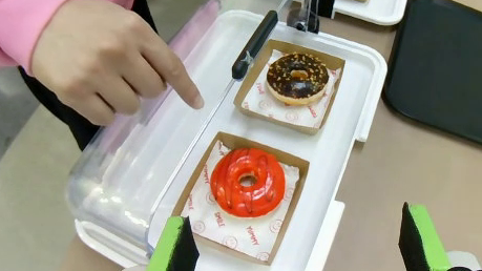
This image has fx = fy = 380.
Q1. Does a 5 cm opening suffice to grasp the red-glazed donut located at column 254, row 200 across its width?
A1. nope

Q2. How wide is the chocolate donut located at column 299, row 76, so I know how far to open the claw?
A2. 9.3 cm

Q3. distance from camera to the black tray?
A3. 61.0 cm

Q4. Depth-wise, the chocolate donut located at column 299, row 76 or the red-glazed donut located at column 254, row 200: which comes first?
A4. the red-glazed donut

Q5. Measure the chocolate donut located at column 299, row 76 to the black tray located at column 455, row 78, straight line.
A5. 27.9 cm

